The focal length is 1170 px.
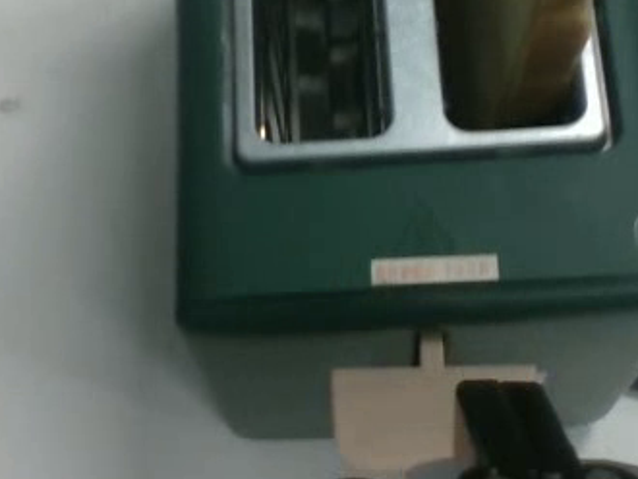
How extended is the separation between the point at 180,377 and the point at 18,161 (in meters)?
0.113

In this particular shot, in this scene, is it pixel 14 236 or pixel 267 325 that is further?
pixel 14 236

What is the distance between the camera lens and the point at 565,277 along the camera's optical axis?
273 mm

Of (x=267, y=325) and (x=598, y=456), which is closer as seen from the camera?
(x=267, y=325)

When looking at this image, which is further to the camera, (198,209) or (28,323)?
(28,323)

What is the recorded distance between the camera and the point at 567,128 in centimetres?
28.3

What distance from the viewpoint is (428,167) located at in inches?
11.11

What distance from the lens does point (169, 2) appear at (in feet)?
1.604

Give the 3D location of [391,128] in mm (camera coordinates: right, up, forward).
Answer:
(18, 27, 286)

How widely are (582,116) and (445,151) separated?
3.4 cm

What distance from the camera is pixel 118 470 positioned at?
42.5 centimetres

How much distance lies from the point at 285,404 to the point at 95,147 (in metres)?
0.161

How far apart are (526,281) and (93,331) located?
218mm

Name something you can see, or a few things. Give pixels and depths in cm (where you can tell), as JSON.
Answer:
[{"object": "lever", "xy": [389, 412]}, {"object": "toaster", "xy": [435, 238], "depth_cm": 27.7}]

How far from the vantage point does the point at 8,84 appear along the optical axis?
480mm

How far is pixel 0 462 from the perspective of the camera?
429 mm

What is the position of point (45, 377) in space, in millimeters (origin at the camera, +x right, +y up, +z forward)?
(-102, -52, 438)

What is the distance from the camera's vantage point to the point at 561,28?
10.86 inches
